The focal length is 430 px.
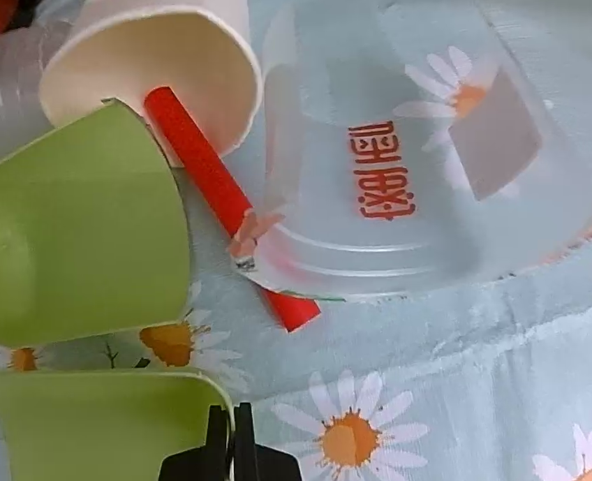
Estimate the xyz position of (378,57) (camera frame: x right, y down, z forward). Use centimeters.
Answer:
(3.5, -7.4, 16.1)

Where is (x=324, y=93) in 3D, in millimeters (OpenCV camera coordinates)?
(13, -57, 160)

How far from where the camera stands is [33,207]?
143mm

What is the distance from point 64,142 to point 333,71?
103 millimetres

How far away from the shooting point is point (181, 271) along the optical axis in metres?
0.149

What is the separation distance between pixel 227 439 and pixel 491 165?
0.128m

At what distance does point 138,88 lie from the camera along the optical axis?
0.411 feet

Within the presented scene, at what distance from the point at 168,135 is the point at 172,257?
46 millimetres

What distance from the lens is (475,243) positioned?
142 millimetres

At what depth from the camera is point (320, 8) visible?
169mm

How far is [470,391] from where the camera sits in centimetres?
13.2

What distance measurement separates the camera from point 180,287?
148 mm

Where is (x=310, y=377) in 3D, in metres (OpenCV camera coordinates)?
(0.005, 0.046, 0.140)

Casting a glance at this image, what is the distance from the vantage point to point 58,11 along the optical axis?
19.4cm

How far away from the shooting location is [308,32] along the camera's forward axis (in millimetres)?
167

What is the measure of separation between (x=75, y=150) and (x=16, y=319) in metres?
0.071

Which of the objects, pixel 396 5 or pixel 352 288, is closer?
pixel 352 288

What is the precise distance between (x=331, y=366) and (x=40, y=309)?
0.377 feet
